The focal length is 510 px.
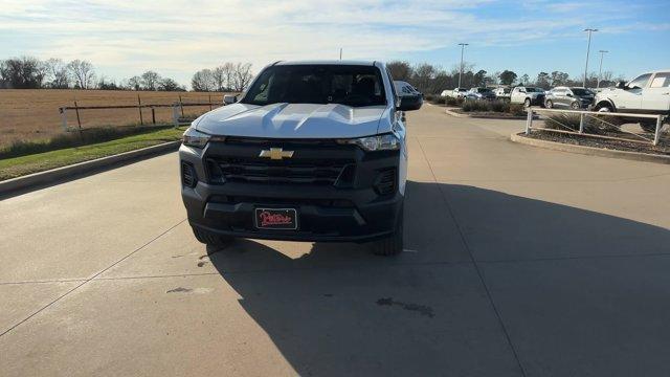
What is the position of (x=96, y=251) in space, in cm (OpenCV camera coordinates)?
(-230, 61, 489)

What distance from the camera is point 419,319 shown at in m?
3.52

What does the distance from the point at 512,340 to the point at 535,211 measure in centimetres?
349

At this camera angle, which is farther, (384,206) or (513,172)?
(513,172)

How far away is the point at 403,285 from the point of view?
161 inches

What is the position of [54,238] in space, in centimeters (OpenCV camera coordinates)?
(-293, 52, 530)

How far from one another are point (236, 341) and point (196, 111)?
37029mm

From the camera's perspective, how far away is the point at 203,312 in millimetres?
3646

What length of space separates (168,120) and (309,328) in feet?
72.2

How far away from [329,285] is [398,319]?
789 mm

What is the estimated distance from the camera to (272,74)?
5770 mm

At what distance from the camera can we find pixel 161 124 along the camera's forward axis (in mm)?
20875

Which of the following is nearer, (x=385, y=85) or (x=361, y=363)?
(x=361, y=363)

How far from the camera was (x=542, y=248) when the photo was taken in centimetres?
495

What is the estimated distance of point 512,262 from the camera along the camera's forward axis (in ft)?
15.1

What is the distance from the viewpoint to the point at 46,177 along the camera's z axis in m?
8.19

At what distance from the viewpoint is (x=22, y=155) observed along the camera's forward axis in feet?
45.9

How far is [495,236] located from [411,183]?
2830 millimetres

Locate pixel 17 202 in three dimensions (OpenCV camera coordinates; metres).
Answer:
(-4.31, 0.19, 6.86)

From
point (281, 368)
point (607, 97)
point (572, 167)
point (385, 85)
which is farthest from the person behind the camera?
point (607, 97)

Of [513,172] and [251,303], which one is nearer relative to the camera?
[251,303]

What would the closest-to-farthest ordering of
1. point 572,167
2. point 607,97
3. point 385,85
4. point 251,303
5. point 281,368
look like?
point 281,368
point 251,303
point 385,85
point 572,167
point 607,97

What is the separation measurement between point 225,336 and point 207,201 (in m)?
1.13
